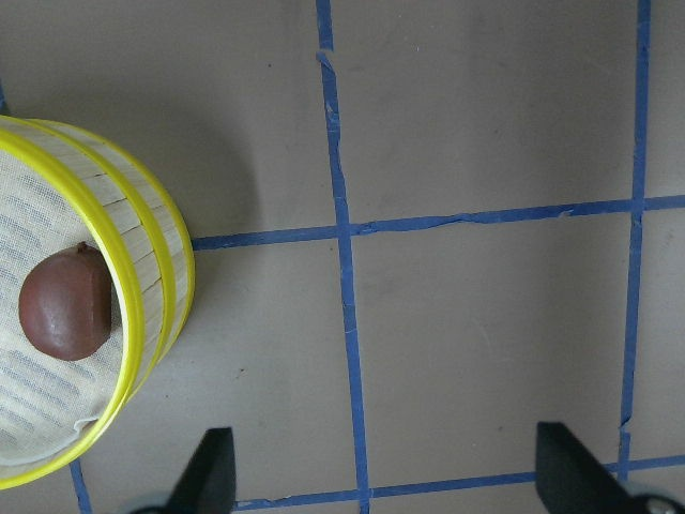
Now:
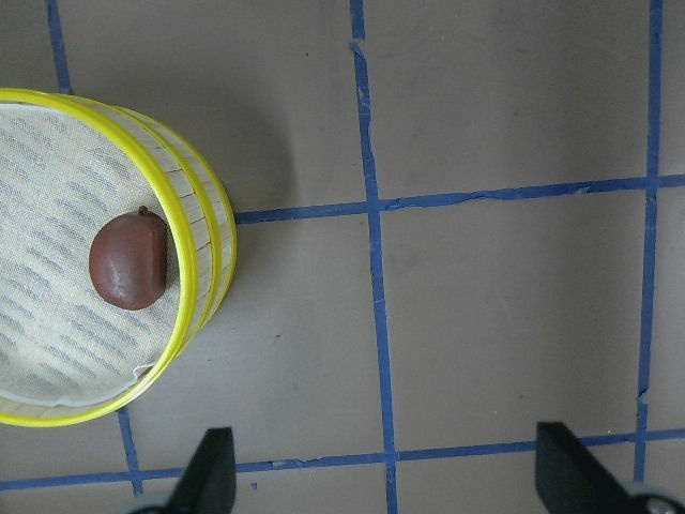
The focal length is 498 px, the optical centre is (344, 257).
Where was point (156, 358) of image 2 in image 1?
[102, 408]
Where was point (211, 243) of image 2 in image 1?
[162, 279]
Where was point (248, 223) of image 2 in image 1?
[208, 249]
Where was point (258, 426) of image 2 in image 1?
hidden
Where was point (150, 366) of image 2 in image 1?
[95, 419]
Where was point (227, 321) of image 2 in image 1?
[186, 355]
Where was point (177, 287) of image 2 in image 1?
[121, 332]
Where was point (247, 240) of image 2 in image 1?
[206, 267]
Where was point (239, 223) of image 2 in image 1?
[197, 249]
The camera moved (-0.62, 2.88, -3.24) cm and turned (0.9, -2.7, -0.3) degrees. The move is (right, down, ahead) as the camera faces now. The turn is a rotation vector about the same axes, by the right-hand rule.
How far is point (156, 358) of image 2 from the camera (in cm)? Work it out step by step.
Same point in image 1: (102, 408)
Lens distortion: small
With the camera's turn undone = (102, 408) rotated by (-0.9, 2.7, 0.3) degrees = (129, 412)
Disparity in y = 412 - 358 = 54 px
Pixels from centre = 412 - 257 = 155 px
Depth = (focal length · move down - pixels from centre · move ahead) / disparity = (498 · 2.88 - 155 · (-3.24)) / 54 = (1434.24 - (-502.2)) / 54 = 1936.44 / 54 = 35.9 cm
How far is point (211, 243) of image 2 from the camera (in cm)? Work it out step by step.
Same point in image 1: (162, 279)
Lens distortion: small
With the camera's turn undone = (162, 279) rotated by (-0.9, 2.7, 0.3) degrees = (188, 286)
Disparity in y = 286 - 243 = 43 px
Pixels from centre = 286 - 257 = 29 px
Depth = (focal length · move down - pixels from centre · move ahead) / disparity = (498 · 2.88 - 29 · (-3.24)) / 43 = (1434.24 - (-93.96)) / 43 = 1528.2 / 43 = 35.5 cm
